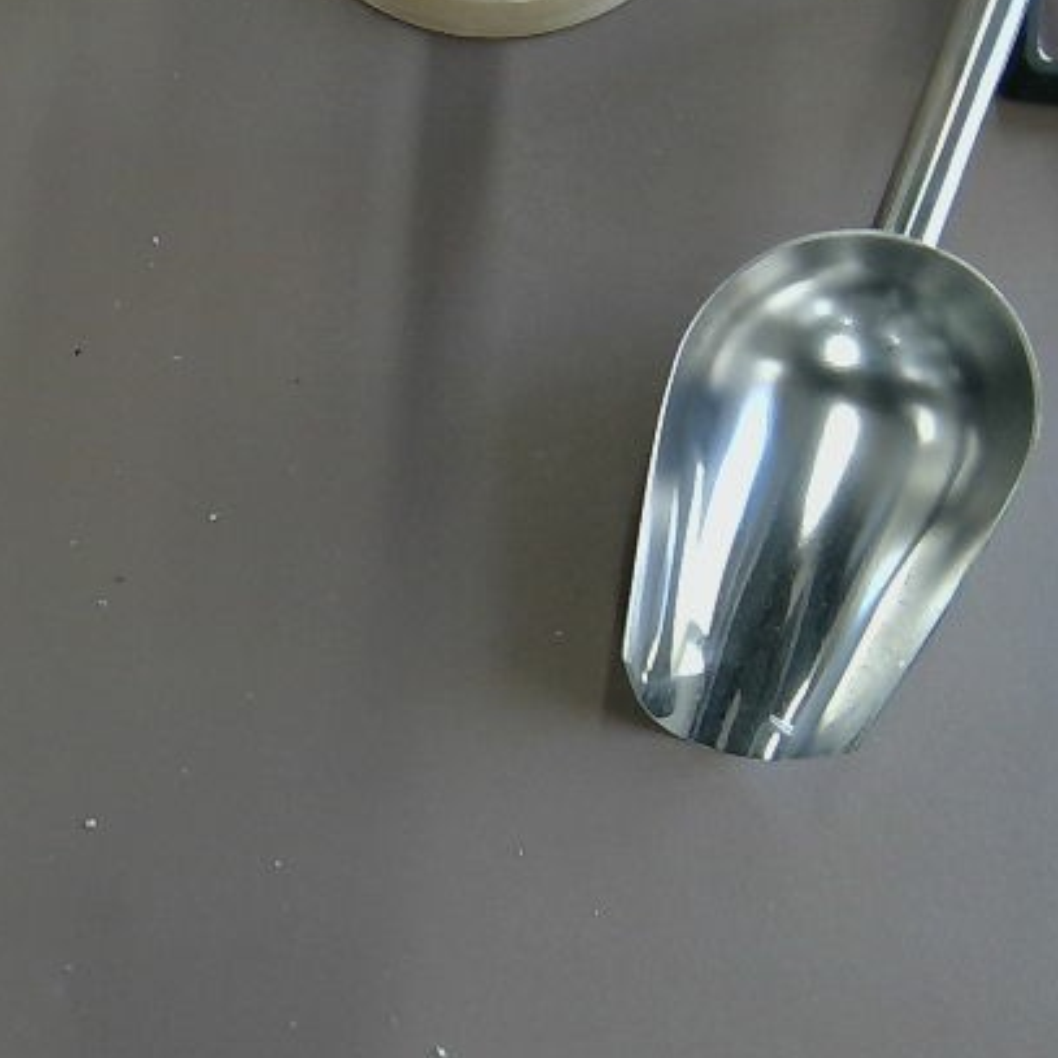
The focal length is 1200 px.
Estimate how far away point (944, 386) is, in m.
0.33
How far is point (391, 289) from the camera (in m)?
0.38
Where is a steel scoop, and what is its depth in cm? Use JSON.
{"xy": [830, 526], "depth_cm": 33.6}
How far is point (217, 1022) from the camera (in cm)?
33.7
